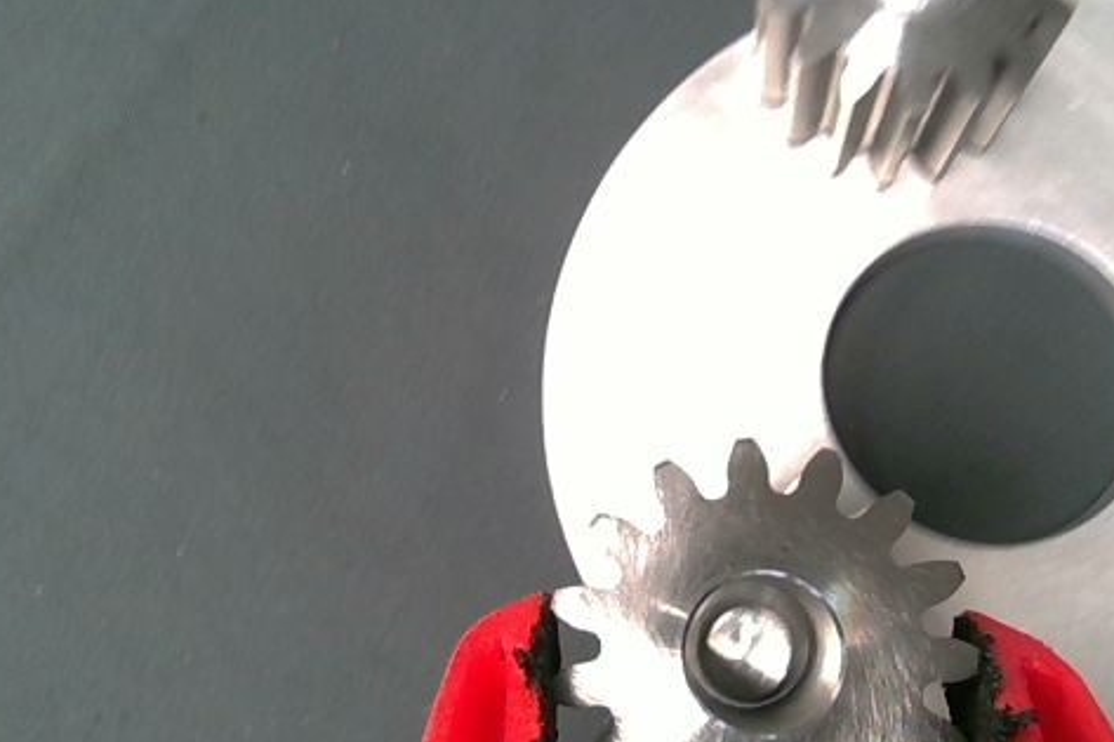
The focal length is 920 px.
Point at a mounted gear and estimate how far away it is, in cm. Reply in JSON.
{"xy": [766, 665], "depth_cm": 8.4}
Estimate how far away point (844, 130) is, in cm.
12.9
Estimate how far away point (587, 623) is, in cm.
8.7
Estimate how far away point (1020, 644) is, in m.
0.088
